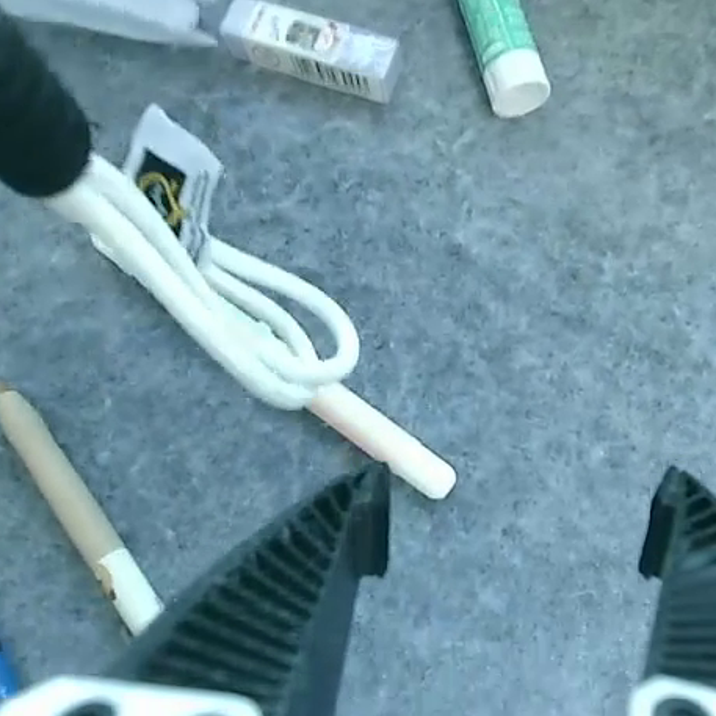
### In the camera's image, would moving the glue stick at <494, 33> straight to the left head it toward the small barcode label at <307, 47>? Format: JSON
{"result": "yes"}

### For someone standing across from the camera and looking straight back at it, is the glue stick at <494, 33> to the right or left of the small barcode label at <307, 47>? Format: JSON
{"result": "left"}

